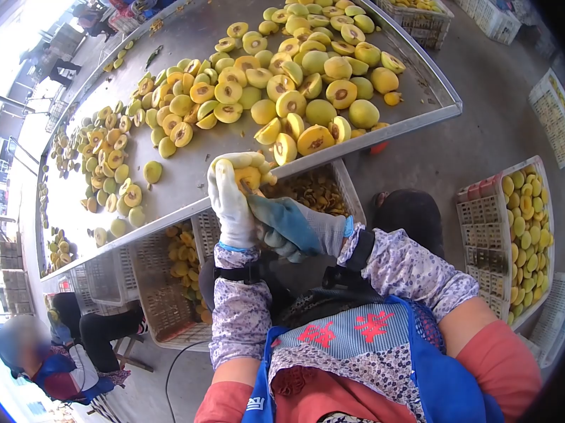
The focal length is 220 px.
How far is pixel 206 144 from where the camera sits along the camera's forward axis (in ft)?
1.541

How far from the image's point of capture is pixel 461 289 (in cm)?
19.2

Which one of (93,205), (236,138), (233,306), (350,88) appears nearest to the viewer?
(233,306)

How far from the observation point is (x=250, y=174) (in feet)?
1.019

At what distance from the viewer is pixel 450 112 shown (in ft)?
0.936

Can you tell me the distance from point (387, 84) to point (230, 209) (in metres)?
0.390

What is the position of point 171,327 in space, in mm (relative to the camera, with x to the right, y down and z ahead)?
(-432, 475, 697)

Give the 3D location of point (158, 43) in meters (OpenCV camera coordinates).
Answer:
(-0.489, -0.680, 0.567)

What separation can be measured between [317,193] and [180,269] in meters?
0.607

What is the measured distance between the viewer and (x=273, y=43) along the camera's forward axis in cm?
45.3

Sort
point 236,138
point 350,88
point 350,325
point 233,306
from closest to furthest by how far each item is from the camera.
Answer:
1. point 350,325
2. point 233,306
3. point 350,88
4. point 236,138

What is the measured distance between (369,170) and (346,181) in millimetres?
280

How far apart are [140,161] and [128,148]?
109 mm

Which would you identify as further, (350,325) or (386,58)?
(386,58)

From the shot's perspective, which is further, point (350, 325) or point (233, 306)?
point (233, 306)

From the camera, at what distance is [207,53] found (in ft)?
1.693

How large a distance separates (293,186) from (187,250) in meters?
0.491

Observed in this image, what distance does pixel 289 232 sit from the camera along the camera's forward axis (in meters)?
0.284

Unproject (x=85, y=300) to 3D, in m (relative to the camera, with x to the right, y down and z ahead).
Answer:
(-1.234, 0.599, 0.864)

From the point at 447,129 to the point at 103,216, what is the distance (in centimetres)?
126.1

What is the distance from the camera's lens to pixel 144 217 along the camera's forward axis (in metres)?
0.481

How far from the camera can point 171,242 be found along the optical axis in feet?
2.643

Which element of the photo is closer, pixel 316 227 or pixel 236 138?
pixel 316 227
